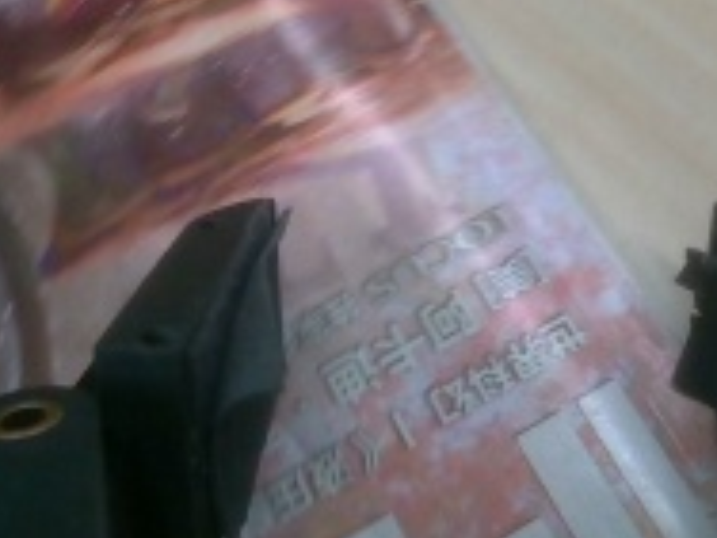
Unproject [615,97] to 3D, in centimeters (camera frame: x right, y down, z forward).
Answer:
(4.0, -2.7, 12.4)

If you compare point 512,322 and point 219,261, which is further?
point 512,322

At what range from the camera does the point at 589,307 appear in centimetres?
11.4

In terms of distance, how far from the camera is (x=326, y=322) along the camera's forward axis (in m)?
0.113

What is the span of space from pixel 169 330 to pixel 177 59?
2.59 inches

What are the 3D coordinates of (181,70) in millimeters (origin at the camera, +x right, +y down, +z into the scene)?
(-26, -29, 120)

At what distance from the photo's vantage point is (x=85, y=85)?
119 mm

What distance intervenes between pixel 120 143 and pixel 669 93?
0.266 feet

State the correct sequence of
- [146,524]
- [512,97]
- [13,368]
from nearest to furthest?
[146,524] → [13,368] → [512,97]

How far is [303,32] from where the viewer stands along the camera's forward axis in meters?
0.136

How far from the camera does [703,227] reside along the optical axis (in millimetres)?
115

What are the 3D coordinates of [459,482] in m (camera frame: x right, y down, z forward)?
(0.013, 0.028, 0.109)

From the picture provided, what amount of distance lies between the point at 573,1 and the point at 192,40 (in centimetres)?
6.2

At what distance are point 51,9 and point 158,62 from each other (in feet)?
0.079

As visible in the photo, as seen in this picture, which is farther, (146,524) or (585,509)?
(585,509)

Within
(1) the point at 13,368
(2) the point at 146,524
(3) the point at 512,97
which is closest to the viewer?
(2) the point at 146,524

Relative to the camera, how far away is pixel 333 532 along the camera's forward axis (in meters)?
0.110

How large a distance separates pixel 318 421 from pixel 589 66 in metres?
0.068

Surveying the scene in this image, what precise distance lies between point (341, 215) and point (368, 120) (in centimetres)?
1.7

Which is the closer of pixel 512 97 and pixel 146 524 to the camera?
pixel 146 524

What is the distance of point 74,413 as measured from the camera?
0.214ft

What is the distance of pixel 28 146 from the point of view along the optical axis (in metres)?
0.116

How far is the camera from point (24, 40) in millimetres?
128
